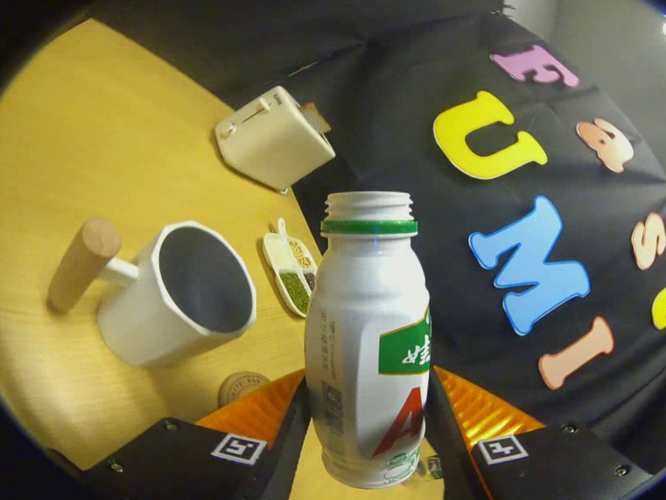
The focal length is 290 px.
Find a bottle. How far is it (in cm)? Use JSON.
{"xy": [370, 303], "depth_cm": 9.3}
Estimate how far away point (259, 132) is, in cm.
41.1
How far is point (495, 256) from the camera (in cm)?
67.4
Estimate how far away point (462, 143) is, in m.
0.703
